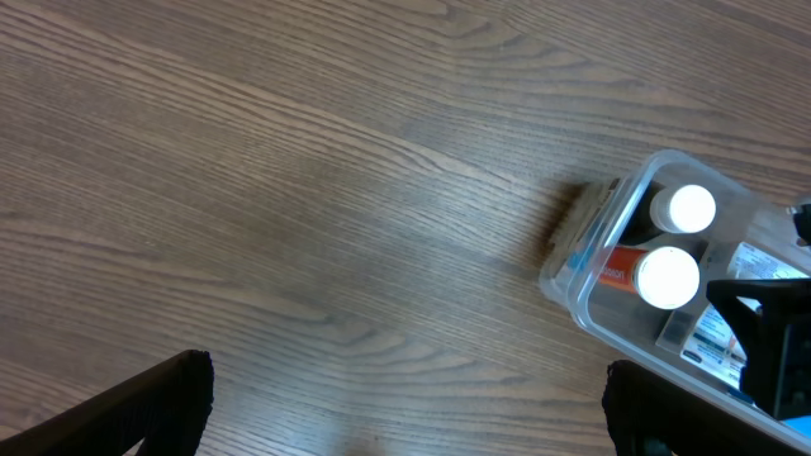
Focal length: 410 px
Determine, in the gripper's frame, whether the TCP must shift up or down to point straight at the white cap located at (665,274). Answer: In the gripper frame, pointing straight at the white cap located at (665,274) requires the gripper to move down.
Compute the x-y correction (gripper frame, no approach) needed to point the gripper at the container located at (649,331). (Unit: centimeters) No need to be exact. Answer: The alignment correction needed for the container located at (649,331) in the tool frame is 22 cm right and 17 cm down.
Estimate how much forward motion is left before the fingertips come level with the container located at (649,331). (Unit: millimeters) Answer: Depth-wise, along the approach, the container located at (649,331) lies in front of the fingers by 220 mm.
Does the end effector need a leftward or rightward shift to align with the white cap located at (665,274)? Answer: To center on the white cap located at (665,274), the arm must translate right.
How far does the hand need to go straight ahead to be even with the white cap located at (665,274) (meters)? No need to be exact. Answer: The gripper's remaining advance to be level with the white cap located at (665,274) is 0.12 m.
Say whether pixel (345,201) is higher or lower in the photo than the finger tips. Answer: Pixel (345,201) is higher in the photo.
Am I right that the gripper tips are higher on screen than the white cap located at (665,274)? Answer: No.
